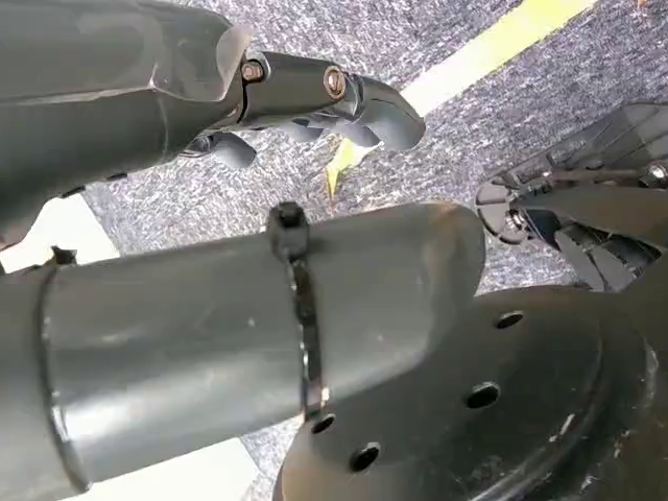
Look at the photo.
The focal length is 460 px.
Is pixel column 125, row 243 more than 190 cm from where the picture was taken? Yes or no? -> no
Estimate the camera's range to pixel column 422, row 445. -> 10.8 cm
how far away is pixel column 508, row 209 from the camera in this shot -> 59.1 cm
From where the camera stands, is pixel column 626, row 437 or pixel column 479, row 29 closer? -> pixel column 626, row 437
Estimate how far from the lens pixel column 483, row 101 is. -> 59.6 cm
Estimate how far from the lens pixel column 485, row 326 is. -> 13.8 cm
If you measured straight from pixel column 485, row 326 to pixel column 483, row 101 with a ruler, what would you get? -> 52.6 cm
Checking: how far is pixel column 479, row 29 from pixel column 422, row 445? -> 58.2 cm
